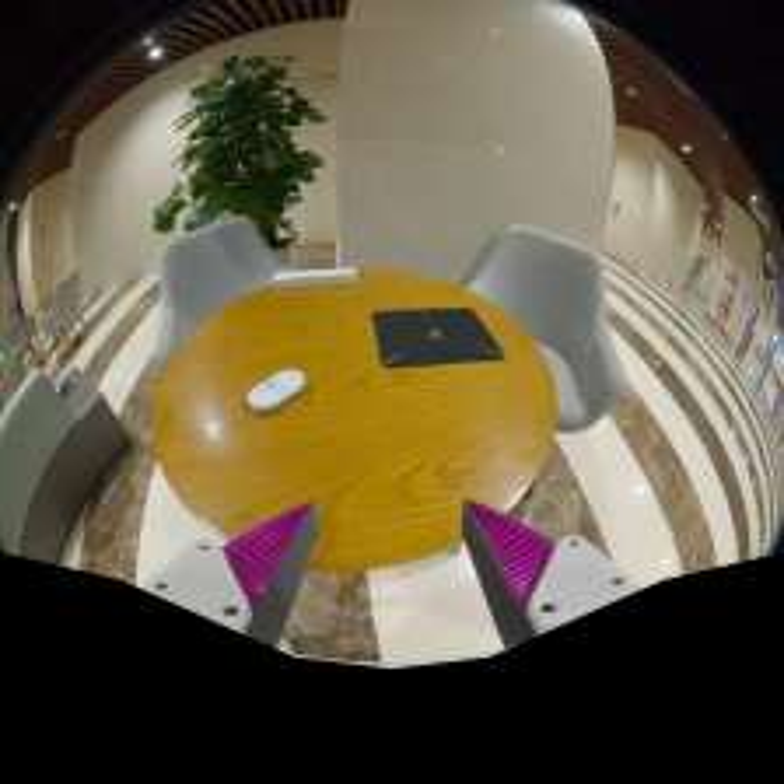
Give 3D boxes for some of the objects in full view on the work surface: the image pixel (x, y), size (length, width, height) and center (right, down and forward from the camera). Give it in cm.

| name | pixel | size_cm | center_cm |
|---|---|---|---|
| white computer mouse | [281, 386] | [9.5, 5.5, 2.3] | [-18.5, 0.2, 47.3] |

